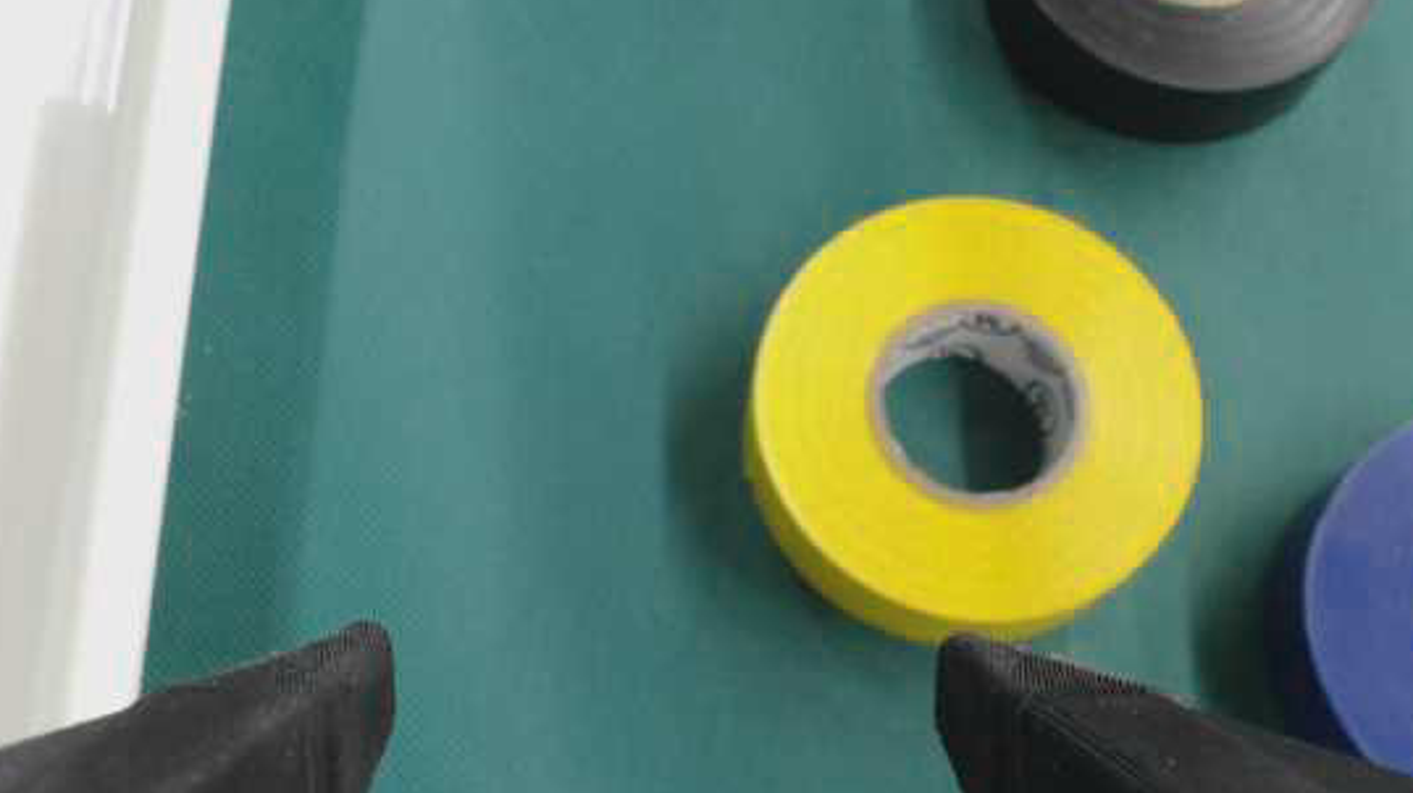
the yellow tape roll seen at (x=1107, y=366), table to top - 1.9 cm
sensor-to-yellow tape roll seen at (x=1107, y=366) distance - 27.6 cm
